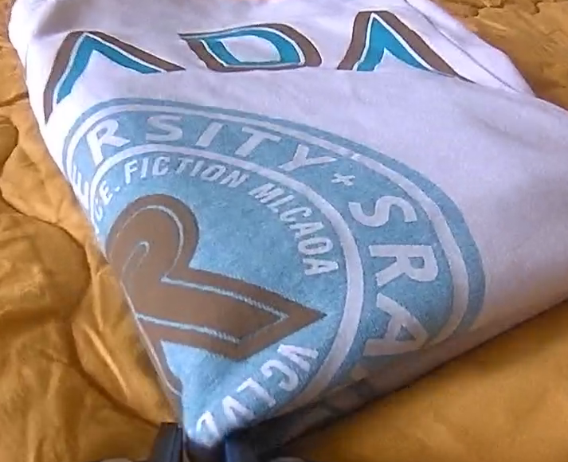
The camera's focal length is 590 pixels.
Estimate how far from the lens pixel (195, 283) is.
15.0 cm.
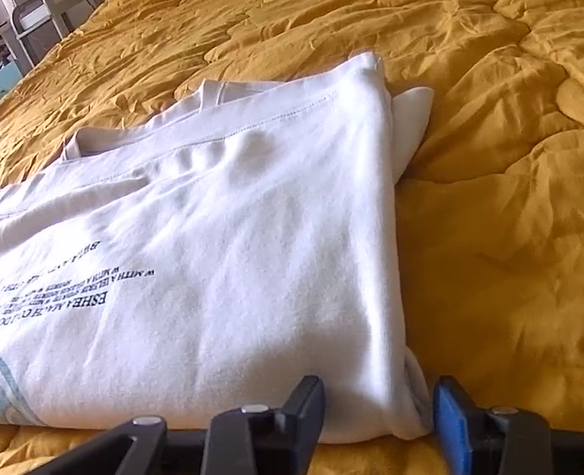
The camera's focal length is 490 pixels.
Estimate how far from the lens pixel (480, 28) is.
39.1 cm.
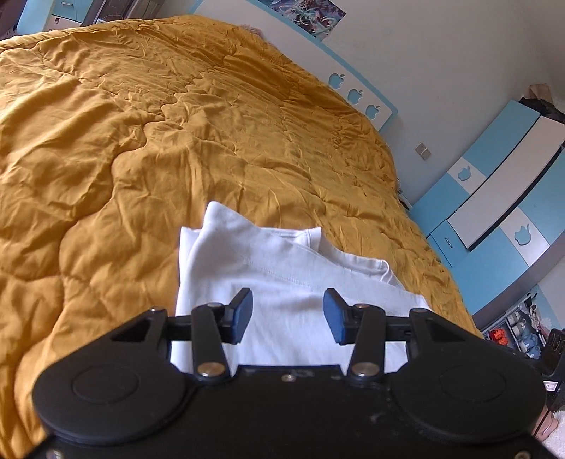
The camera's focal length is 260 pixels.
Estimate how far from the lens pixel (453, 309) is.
67.8 cm.
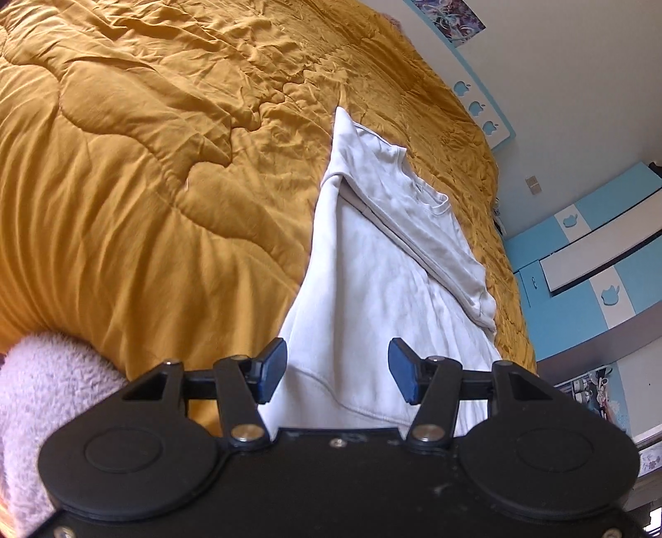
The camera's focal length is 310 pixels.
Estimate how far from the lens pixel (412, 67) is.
137.2 cm.
